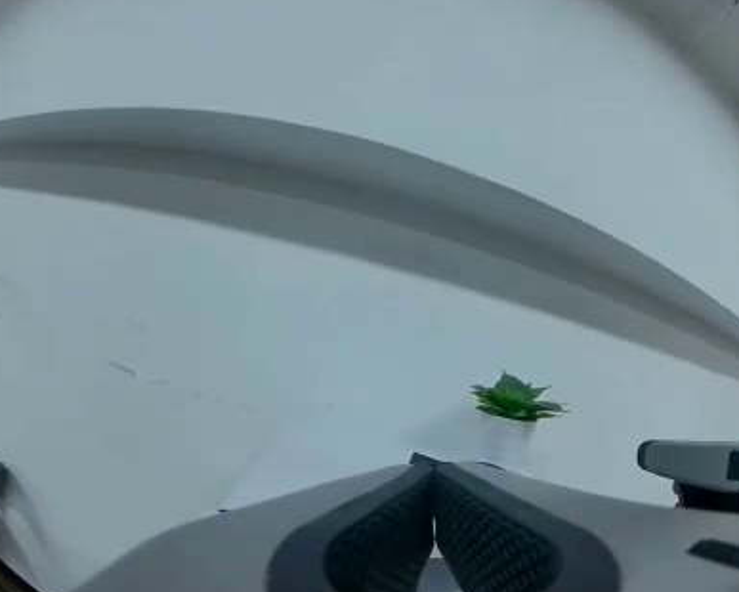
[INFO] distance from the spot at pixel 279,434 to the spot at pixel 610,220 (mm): 790
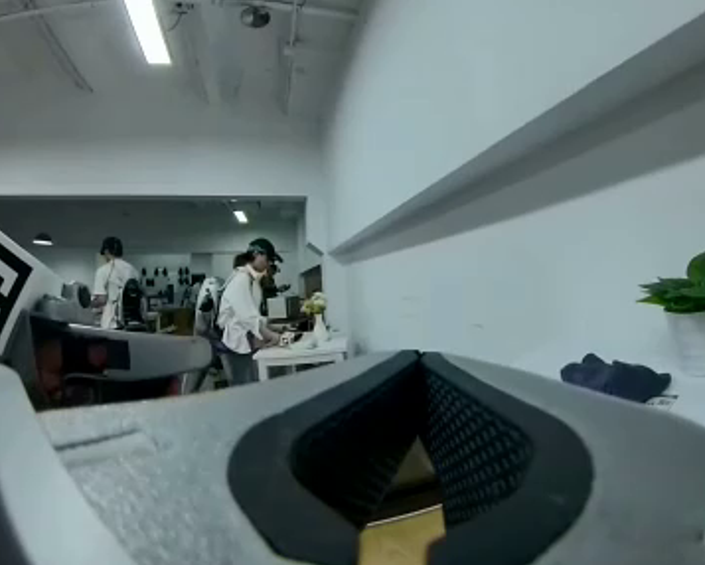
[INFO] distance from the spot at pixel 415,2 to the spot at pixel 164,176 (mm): 3181
